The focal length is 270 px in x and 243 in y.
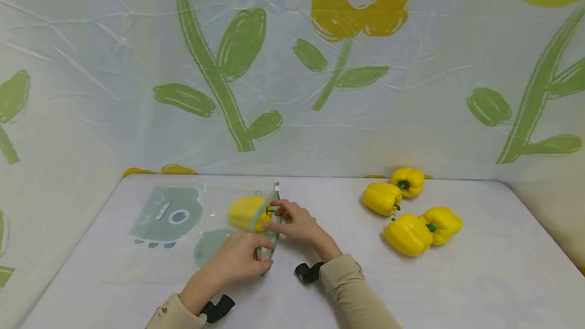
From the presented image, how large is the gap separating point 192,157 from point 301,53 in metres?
0.385

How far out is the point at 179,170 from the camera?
2.315 feet

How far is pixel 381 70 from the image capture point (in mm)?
480

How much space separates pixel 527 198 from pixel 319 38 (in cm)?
65.3

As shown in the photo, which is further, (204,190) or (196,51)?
(204,190)

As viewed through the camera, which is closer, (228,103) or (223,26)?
(223,26)

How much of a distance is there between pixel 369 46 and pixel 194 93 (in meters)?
0.331

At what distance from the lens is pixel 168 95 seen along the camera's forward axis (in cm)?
50.5

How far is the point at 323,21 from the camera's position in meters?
0.409

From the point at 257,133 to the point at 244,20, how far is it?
0.246 meters

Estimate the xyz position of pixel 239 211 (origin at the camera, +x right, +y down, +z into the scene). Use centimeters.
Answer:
(-10.7, 10.5, 55.9)

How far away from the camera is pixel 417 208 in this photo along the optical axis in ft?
2.086

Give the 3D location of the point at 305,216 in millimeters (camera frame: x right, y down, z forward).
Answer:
(26, 117, 560)

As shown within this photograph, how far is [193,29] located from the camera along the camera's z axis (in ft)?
1.397

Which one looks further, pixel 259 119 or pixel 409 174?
pixel 409 174

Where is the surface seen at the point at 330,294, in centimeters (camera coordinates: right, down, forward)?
(6.2, 24.1, 46.9)

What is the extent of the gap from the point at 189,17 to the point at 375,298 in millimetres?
538

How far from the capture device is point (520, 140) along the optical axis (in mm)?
584

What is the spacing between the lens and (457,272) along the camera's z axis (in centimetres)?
53.4

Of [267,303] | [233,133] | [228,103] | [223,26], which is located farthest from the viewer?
[233,133]

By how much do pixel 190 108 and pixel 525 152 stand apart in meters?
0.734

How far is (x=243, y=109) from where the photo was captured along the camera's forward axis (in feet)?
1.775

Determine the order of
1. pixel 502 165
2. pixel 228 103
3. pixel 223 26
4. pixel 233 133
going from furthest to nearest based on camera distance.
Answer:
pixel 502 165
pixel 233 133
pixel 228 103
pixel 223 26
